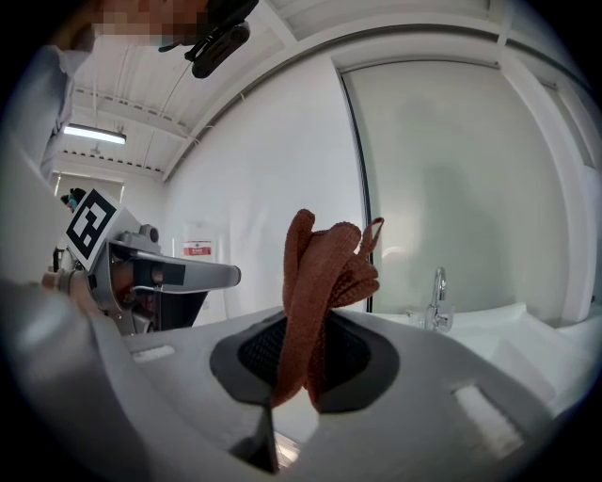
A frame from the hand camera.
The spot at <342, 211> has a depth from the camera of 61.7 centimeters.
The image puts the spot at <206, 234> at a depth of 96.7 centimeters.
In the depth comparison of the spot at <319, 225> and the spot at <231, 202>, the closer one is the spot at <319, 225>.
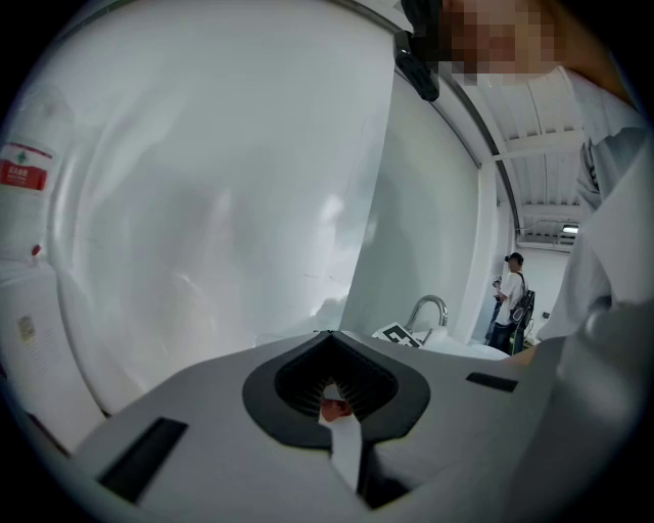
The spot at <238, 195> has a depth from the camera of 32.0 centimeters.
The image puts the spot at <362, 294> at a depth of 68.4 centimeters.
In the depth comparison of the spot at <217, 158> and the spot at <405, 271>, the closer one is the spot at <217, 158>.
